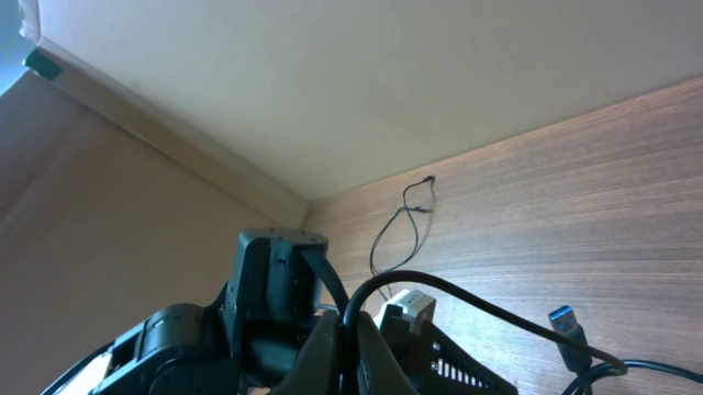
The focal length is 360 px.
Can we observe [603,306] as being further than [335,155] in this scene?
No

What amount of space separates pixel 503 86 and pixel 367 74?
20.9 centimetres

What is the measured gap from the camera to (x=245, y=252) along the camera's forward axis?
9.69 inches

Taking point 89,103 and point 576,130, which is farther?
point 89,103

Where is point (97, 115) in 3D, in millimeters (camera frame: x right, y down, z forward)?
(-606, -196, 852)

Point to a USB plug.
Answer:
(564, 322)

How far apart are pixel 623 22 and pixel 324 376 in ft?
1.643

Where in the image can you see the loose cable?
(397, 229)

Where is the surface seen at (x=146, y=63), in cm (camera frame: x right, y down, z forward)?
(-43.3, -28.8, 76.0)

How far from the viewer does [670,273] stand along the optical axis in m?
0.335

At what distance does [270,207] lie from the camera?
1.041m

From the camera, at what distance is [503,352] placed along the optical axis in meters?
0.416

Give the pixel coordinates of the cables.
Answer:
[378,279]

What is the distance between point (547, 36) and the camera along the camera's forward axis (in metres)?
0.429

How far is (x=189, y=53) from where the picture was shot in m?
0.683

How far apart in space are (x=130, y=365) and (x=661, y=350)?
0.425m

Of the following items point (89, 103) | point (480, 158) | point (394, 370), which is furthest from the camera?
point (89, 103)

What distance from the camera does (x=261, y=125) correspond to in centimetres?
82.7

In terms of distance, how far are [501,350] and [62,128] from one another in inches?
38.84

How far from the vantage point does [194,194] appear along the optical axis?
36.98 inches
